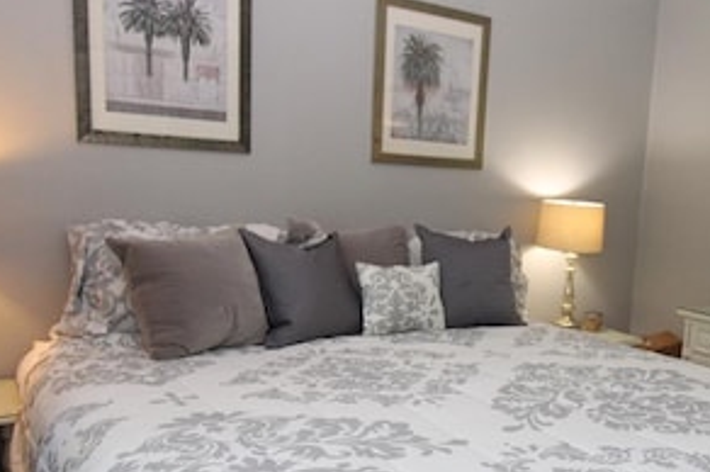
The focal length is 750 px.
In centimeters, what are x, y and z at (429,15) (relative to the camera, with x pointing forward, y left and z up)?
(339, -35, 95)

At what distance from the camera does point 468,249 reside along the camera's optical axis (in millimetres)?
2996

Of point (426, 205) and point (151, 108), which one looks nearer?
point (151, 108)

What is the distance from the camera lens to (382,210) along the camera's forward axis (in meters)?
3.38

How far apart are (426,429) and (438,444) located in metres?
0.10

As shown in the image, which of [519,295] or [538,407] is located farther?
[519,295]

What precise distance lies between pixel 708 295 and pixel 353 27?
2.23m

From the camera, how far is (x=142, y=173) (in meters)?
2.93

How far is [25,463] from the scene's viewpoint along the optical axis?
85.5 inches

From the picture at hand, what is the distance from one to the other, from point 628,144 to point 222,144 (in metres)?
2.25

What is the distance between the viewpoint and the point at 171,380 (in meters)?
2.10

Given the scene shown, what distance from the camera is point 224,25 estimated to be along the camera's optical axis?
9.86ft

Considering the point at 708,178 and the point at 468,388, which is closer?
the point at 468,388

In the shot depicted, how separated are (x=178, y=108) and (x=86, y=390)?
1.26 metres

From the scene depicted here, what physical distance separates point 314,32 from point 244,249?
106 cm

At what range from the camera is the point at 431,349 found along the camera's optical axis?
2.50m

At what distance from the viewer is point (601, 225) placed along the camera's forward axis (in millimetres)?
3533

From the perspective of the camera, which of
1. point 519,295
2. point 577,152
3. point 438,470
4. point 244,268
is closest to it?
point 438,470

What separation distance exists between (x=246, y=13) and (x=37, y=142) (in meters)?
0.87

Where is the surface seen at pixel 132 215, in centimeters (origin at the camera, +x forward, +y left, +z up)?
(293, 78, 6)

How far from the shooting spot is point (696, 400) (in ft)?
6.23

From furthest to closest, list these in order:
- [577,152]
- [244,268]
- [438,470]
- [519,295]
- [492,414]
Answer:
[577,152]
[519,295]
[244,268]
[492,414]
[438,470]

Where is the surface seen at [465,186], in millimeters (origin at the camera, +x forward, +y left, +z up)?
(3590, -542, 234)
